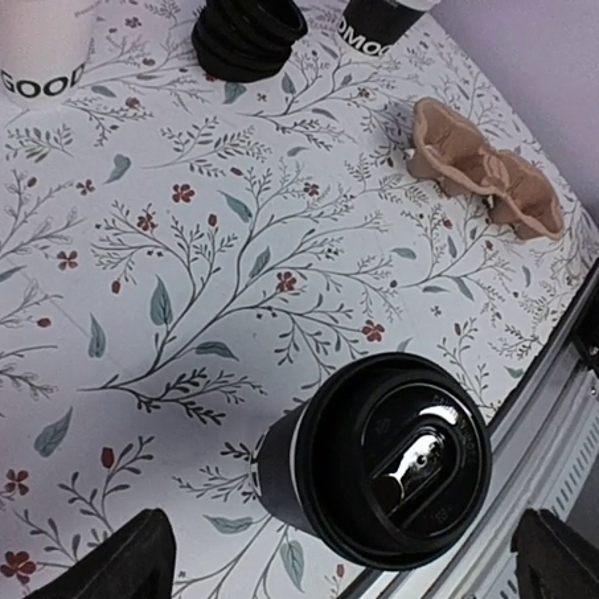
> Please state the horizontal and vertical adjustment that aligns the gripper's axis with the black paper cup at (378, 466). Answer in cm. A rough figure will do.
1 cm to the right, 3 cm down
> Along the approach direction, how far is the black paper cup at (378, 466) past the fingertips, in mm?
roughly 51 mm
